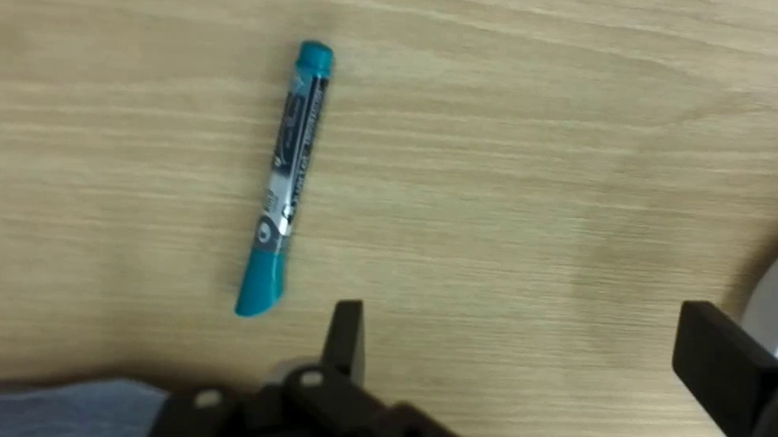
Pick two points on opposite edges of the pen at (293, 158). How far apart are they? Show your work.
True size ≈ 13.1 cm
Opposite edges: (255, 316), (322, 43)
Size in pixels = √((322 - 255)² + (316 - 43)²) = 281 px
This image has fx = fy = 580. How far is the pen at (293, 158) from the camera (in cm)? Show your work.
Depth = focal length · true size / size in pixels = 580 · 13.1 / 281 = 27.0 cm
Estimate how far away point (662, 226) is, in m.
0.293
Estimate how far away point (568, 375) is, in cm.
32.6
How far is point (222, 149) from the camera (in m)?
0.269
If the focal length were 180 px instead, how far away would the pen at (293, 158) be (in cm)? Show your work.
Depth = focal length · true size / size in pixels = 180 · 13.1 / 281 = 8.4 cm
